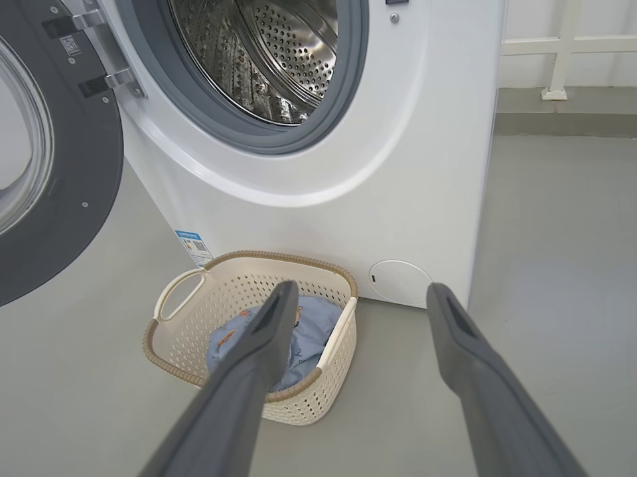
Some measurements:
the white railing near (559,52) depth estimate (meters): 0.87
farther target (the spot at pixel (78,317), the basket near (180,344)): spot at pixel (78,317)
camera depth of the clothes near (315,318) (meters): 0.46
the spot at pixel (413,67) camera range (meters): 0.32
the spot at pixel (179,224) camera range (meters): 0.67
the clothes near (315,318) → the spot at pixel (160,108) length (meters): 0.38
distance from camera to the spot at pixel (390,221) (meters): 0.44
